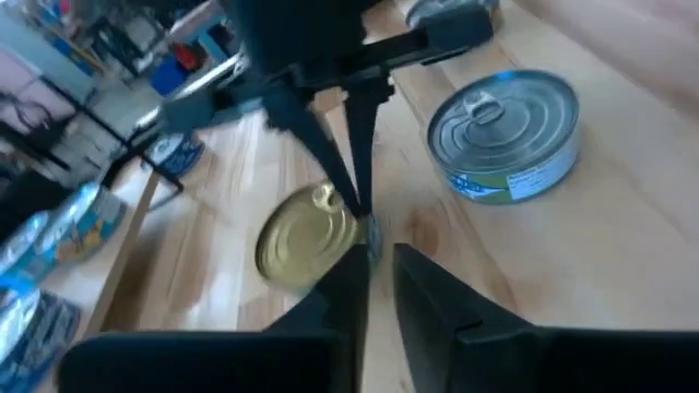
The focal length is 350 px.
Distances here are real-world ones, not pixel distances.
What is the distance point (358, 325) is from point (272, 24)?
0.132 meters

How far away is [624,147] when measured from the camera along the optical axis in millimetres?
194

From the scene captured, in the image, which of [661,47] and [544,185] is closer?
[544,185]

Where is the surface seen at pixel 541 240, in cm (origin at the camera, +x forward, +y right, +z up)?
(18.7, 10.0, -2.2)

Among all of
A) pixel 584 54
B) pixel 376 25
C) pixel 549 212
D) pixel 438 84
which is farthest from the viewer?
pixel 376 25

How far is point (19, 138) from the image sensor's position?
3449mm

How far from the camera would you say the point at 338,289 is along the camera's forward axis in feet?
0.240

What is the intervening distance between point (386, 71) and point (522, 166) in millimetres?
90

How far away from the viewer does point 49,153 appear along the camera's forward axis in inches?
141.06

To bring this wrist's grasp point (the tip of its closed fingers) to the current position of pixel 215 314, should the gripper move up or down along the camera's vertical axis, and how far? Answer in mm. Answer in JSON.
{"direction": "down", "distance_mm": 72}

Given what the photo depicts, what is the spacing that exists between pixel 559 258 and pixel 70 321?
35.1cm

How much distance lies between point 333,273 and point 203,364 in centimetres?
4.7

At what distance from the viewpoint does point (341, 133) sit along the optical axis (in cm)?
34.7

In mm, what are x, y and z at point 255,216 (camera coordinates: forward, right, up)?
(333, -91, -16)

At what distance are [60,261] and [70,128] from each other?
483.0 cm

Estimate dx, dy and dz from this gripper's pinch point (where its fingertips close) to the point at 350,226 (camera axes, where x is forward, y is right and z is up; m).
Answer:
(0.135, -0.011, 0.001)

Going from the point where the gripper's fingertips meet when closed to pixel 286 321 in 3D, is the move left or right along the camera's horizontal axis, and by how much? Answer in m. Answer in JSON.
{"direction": "left", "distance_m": 0.021}

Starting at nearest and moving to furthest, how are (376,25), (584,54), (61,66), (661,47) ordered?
(661,47) < (584,54) < (376,25) < (61,66)

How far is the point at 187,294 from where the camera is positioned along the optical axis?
1.028 ft

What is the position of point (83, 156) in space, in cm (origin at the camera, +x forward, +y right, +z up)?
(377.1, -288.7, 46.3)

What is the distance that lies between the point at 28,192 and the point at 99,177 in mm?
3072

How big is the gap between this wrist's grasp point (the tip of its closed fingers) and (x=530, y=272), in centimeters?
10.9

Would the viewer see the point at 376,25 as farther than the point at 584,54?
Yes

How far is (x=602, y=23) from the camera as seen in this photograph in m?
0.259

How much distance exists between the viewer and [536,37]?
0.934 feet

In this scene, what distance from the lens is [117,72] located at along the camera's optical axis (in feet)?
14.715

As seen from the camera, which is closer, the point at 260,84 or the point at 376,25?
the point at 260,84
